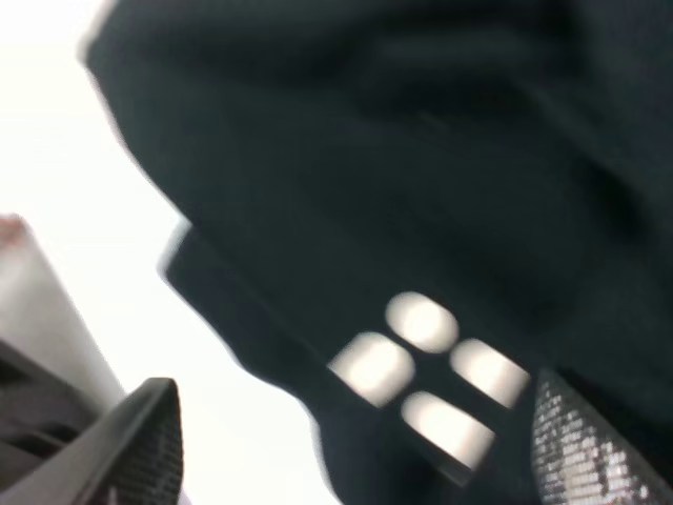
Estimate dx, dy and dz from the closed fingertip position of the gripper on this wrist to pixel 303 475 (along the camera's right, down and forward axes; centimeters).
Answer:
(-1.6, 5.7, 13.3)

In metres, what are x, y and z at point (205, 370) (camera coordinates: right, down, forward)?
(-0.057, 0.050, 0.273)

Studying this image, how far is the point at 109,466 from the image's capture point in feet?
0.29

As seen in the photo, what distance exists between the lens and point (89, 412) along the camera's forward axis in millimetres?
309

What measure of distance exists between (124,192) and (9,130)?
85 millimetres

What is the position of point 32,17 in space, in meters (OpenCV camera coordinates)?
(-0.143, -0.110, 0.301)

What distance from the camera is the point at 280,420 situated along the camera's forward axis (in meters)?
0.26

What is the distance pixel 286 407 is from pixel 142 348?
8.1cm

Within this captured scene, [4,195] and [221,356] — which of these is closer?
[221,356]

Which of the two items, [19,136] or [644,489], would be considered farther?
[19,136]

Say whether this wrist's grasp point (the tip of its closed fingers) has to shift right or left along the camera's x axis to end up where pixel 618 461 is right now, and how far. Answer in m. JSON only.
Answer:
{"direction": "right", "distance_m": 0.037}

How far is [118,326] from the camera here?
0.30 metres

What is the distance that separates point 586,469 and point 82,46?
0.27m

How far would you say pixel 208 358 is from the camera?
0.889ft

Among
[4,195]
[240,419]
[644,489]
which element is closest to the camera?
[644,489]

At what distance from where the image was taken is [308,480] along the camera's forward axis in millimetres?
252

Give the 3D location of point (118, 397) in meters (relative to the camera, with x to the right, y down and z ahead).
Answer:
(-0.104, 0.068, 0.306)

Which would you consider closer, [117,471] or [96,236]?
[117,471]

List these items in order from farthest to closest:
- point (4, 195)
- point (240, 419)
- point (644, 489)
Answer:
1. point (4, 195)
2. point (240, 419)
3. point (644, 489)

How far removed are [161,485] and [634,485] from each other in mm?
73

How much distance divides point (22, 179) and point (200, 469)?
167 millimetres

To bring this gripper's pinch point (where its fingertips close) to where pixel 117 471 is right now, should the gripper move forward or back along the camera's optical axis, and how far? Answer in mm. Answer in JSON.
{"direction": "back", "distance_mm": 29}

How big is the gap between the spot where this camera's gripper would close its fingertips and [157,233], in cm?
18.0

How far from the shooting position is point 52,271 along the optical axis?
319mm

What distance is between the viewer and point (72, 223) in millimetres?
306

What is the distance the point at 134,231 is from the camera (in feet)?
0.93
